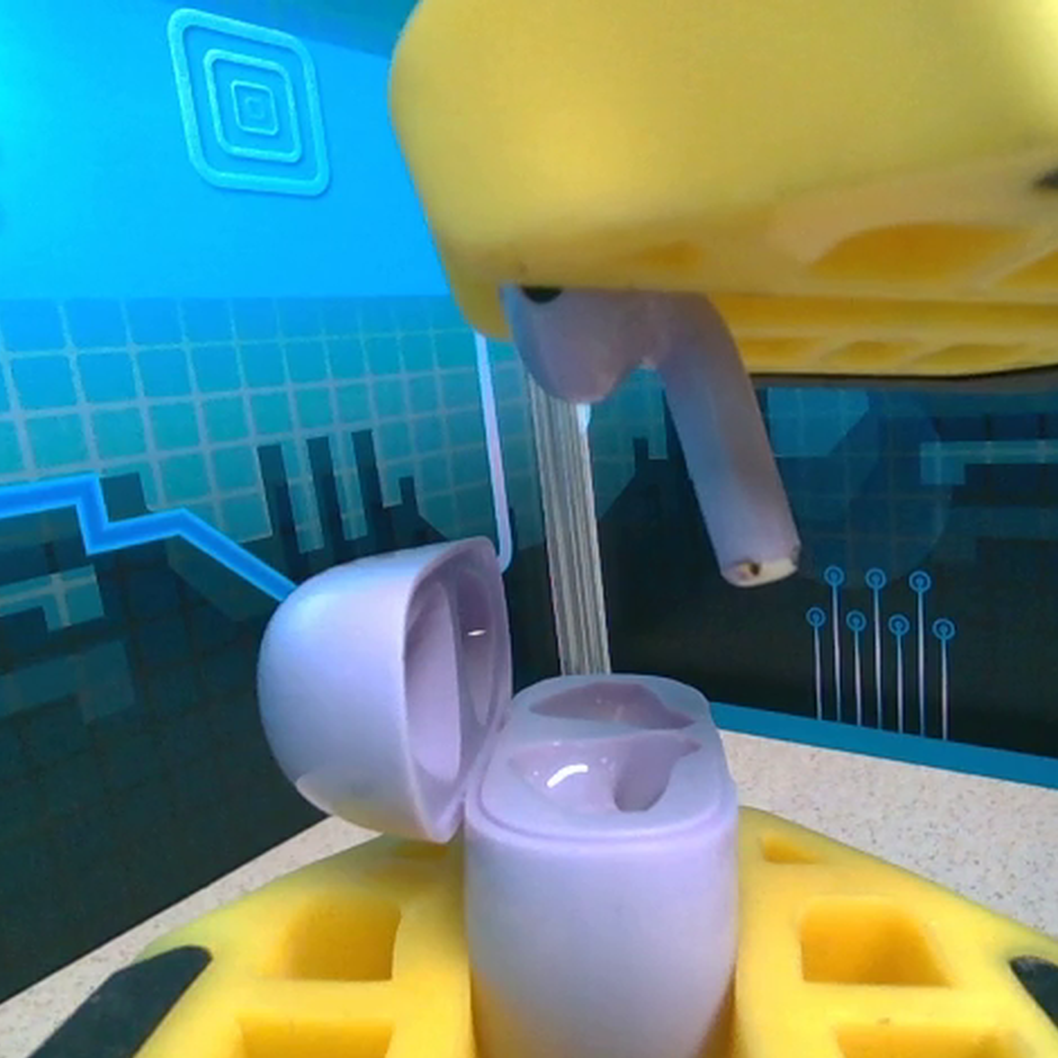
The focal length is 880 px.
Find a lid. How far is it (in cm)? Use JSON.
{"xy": [386, 676], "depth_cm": 6.2}
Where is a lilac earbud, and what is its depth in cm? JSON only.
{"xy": [581, 338], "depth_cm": 5.8}
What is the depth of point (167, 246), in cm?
58.1
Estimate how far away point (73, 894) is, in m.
0.541
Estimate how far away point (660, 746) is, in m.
0.071
